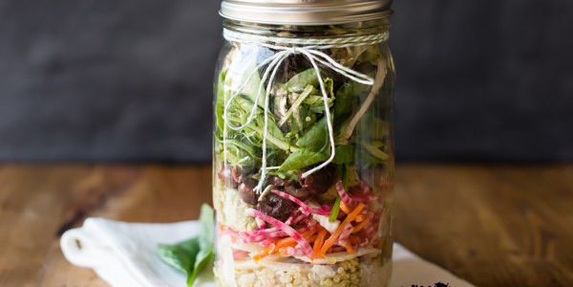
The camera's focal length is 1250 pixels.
**What is the real-world size of the shredded carrot at (341, 229) at its longest in mm? Use a full sentence.**
End to end, the shredded carrot at (341, 229) spans about 34 millimeters.

**Let's figure out how wide the basil leaf at (180, 254) is. Measure in mm. Use a full sentence.**
Side to side, the width of the basil leaf at (180, 254) is about 23 millimeters.

**So how far away from us is the shredded carrot at (341, 229) in this picture in mm? Tell me briefly.**
The shredded carrot at (341, 229) sits 647 millimeters from the camera.

**For this image, determine the depth of the green herb leaf at (302, 160). Measure in mm. Use a full sentence.**
The estimated depth of the green herb leaf at (302, 160) from the camera is 633 millimeters.

**What's the camera depth reading for the pink shredded vegetable at (285, 229) in mm? Use a full sentence.**
By my estimate, the pink shredded vegetable at (285, 229) is 645 millimeters from the camera.

